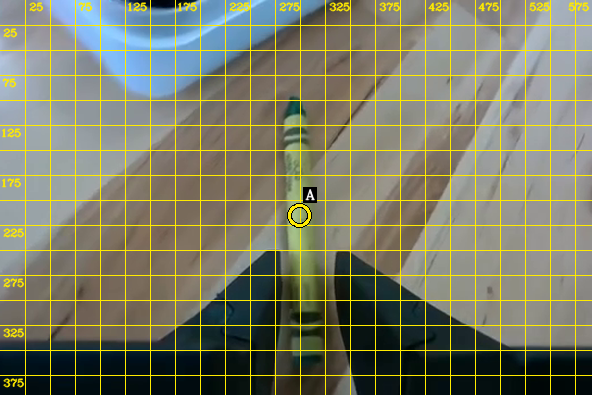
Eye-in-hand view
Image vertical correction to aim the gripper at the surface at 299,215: up
